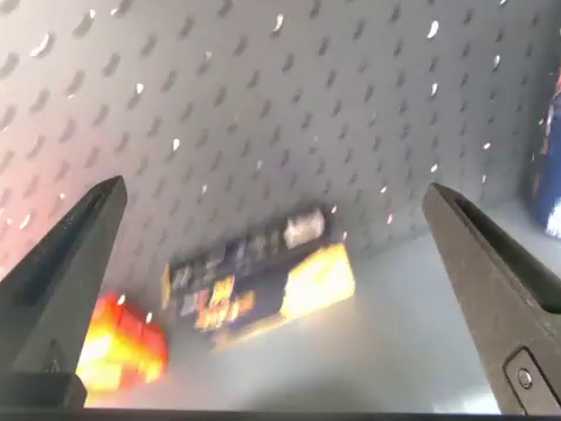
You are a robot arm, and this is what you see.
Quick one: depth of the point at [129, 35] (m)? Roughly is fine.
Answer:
0.22m
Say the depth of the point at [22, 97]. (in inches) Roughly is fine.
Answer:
9in
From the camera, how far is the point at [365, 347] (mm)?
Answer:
363mm
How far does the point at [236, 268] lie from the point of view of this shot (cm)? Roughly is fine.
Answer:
33cm
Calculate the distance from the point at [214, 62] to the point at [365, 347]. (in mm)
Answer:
282mm
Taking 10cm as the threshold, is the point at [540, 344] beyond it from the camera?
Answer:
No
